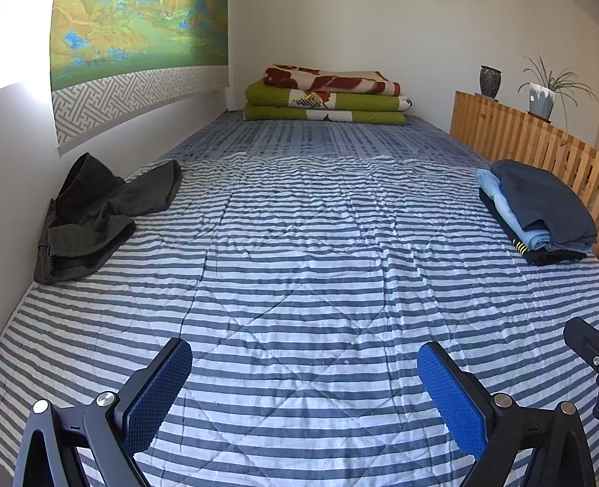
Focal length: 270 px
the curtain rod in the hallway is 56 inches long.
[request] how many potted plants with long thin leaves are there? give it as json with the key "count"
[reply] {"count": 1}
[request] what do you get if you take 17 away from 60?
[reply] you get 43
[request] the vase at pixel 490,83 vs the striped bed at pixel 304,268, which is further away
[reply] The vase.
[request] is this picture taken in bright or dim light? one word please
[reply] bright
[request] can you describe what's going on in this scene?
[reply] a gripper is reaching out over a big bed with a striped cover. there's a dark crumpled garment on the left, a pile of folded clothes on the right, and folded bedding at the far end. a colorful hanging picture is on the left wall, and a wooden slatted rail with a vase and a potted plant runs along the right.
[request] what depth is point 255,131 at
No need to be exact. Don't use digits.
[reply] One hundred twenty-five centimetres.
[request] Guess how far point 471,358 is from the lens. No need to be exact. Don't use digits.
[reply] Twenty-nine centimetres.
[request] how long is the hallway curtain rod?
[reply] the hallway curtain rod is 56 inches long.
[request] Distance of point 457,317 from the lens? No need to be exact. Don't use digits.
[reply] Thirty-four centimetres.
